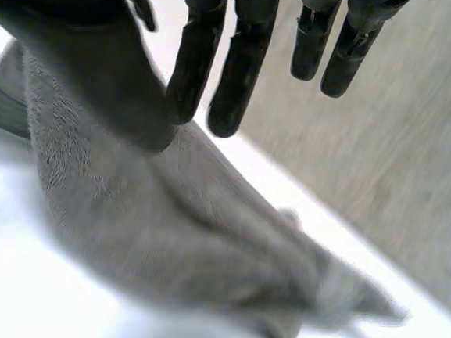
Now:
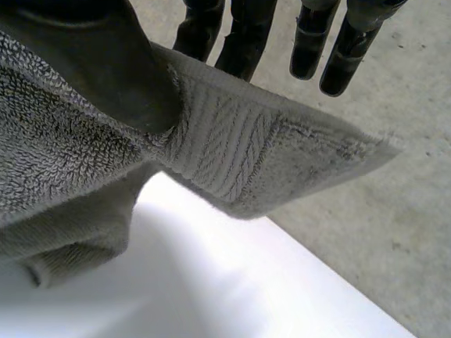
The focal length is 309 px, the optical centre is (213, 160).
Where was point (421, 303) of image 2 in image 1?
out of view
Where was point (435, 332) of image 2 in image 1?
out of view
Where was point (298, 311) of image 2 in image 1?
out of view
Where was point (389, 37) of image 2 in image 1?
out of view
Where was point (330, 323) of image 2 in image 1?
out of view
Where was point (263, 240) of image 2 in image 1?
[430, 325]
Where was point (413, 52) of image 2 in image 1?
out of view
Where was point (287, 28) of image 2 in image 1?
out of view
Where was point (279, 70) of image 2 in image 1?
[445, 138]
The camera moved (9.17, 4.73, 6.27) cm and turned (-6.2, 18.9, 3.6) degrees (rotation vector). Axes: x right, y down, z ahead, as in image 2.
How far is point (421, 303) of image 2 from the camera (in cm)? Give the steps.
Same point in image 1: out of view, so can't triangulate
Depth by eye ≈ 51.5 cm
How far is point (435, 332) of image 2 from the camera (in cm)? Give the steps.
Same point in image 1: out of view, so can't triangulate
Depth by eye ≈ 50.7 cm
